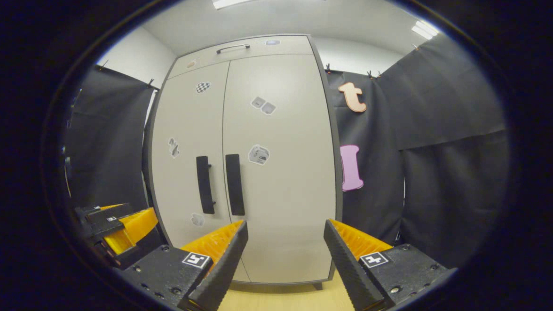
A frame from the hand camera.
depth of point <329, 98>
Answer: About 0.324 meters.
I'd like the distance from the camera to point <236, 116>.
Answer: Around 0.333 meters.
Let me know the depth of point <340, 62>.
Answer: I'd say 0.928 meters.
How far away does point <265, 191> sit from the point where this was shot?
Answer: About 0.317 meters from the camera.
Along the viewing direction, how far away is point <256, 187>?
Answer: Depth: 0.319 meters.
how far behind point <241, 131>, depth-wise, is point <375, 210>?
Answer: 0.477 meters behind.
